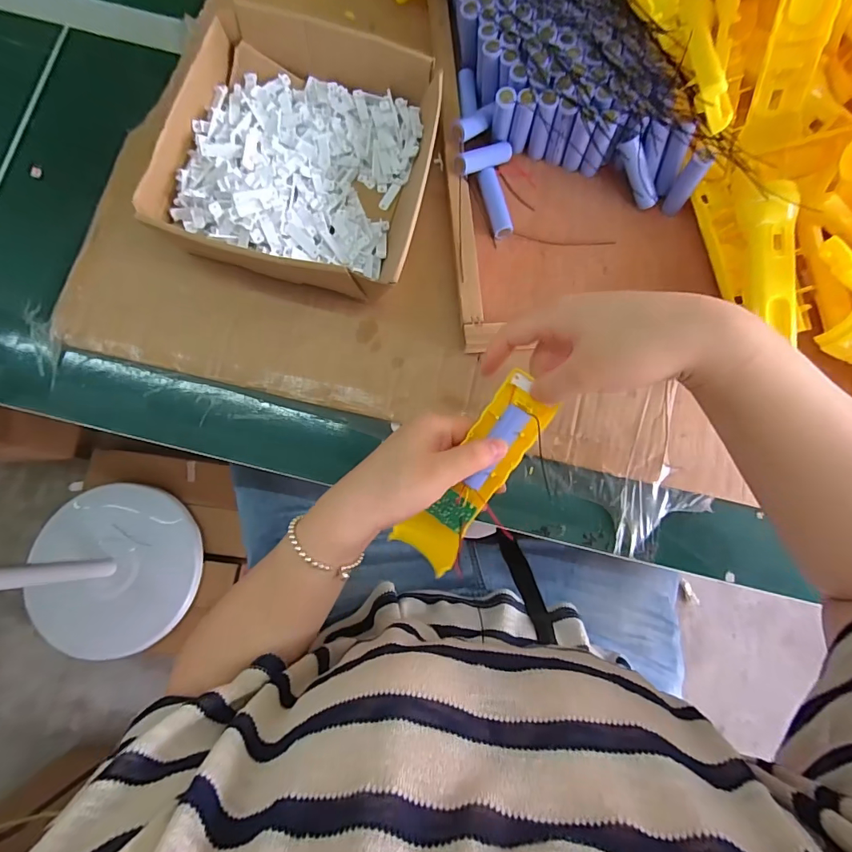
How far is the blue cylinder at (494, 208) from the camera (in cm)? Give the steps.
Endpoints: (485, 168), (504, 237)
True size ≈ 7.0 cm
Size in pixels = √((504 − 485)² + (237 − 168)²) = 72 px
Focal length ≈ 450 px
Distance = focal length × true size ÷ size in pixels = 450 × 7.0 ÷ 72 = 43.8 cm
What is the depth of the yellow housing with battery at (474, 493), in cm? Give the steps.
Endpoints: (531, 380), (407, 544)
True size ≈ 15.2 cm
Size in pixels = √((531 − 407)² + (544 − 380)²) = 206 px
Distance = focal length × true size ÷ size in pixels = 450 × 15.2 ÷ 206 = 33.2 cm
